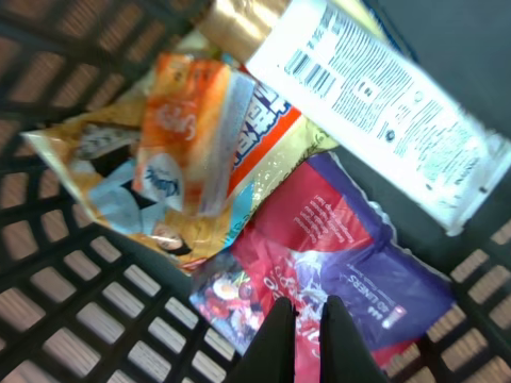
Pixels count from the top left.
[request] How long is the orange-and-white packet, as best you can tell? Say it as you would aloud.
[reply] seven centimetres
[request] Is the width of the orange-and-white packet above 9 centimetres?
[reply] no
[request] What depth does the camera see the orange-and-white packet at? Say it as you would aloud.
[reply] seventeen centimetres
